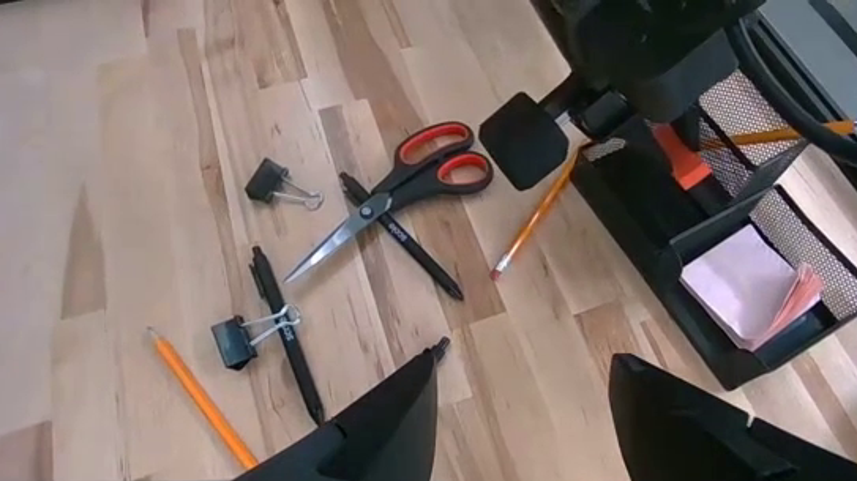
After a 0.2 metres push forward along its pointing axis, is the end effector still shy of the scissors?
Yes.
Compute the displacement from the fingertips to the orange pencil at (240, 450) in the end-effector frame. Use a full sentence.
Along the gripper's own axes, the orange pencil at (240, 450) is offset from the fingertips by 0.164 metres left, 0.154 metres down and 0.168 metres forward.
Q: how far are the fingertips from the black pen at (355, 191)? Use a full sentence.
From the fingertips, the distance to the black pen at (355, 191) comes to 0.321 metres.
what's the side-to-side gap from the fingers to the scissors
Use a full sentence.
Measured left/right from the fingertips, the scissors sit 0.063 metres left.
The small binder clip at (237, 346) within 0.7 metres of the fingers' ends?
Yes.
